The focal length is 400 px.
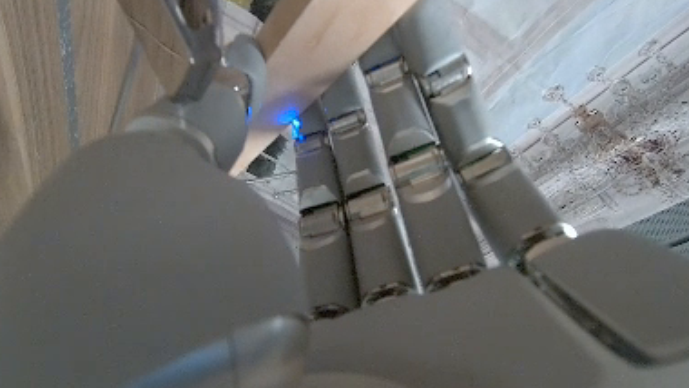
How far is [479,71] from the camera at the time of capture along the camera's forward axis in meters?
0.610

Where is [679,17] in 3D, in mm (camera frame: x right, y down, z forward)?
(382, -186, 505)

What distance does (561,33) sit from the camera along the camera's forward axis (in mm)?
545

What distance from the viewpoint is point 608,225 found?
72.2 centimetres

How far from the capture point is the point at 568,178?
694 millimetres

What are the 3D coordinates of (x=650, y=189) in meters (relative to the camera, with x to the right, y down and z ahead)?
(0.466, -0.005, 0.665)

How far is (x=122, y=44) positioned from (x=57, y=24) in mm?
165

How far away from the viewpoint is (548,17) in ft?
1.758

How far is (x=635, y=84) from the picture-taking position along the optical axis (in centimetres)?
57.2

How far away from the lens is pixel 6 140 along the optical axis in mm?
406

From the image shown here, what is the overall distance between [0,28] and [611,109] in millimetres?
718

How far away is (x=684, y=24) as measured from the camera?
509 mm

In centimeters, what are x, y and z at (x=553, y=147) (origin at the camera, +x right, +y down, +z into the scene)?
(32.4, -6.5, 66.4)

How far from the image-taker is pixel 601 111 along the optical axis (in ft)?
1.991
